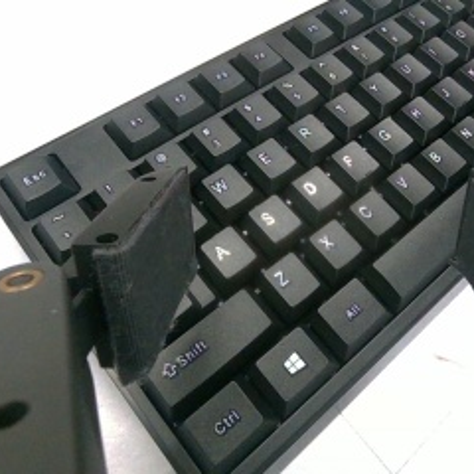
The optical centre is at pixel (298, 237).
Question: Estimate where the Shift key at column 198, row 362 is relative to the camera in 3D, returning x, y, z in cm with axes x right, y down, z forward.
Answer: -2.8, 3.5, 11.9

